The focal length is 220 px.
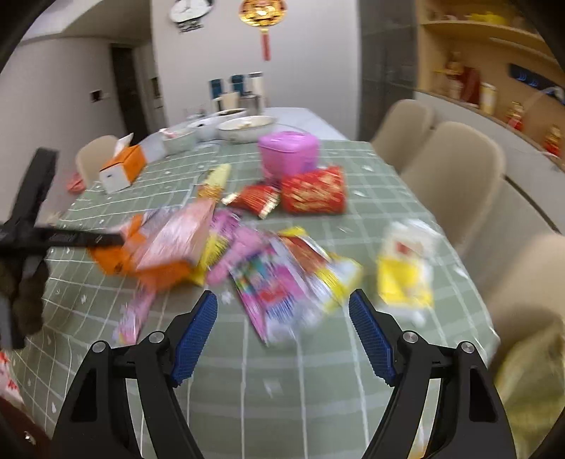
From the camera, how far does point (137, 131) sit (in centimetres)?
273.5

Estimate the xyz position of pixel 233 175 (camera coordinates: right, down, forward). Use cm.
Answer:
(-10.2, -12.7, 42.8)

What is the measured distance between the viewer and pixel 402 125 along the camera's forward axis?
95.7cm

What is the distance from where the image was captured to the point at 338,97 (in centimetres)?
167.3

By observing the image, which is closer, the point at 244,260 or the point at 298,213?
the point at 244,260

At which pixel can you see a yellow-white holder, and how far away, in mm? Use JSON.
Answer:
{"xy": [406, 268], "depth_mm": 199}

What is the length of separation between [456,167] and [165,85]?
7.199 feet

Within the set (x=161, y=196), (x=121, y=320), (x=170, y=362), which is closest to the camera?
(x=170, y=362)

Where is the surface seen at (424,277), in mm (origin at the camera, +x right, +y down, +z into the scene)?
(145, 41, 188)

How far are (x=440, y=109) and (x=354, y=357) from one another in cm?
121.4

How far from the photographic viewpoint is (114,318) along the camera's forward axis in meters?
0.196

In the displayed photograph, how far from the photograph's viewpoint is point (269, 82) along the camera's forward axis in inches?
61.16

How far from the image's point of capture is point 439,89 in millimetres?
790

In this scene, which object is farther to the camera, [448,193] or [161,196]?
[448,193]

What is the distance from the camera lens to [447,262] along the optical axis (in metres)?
0.233

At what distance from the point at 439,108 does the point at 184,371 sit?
4.283ft

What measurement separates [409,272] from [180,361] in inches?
8.35

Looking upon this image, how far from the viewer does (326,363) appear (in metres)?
0.166
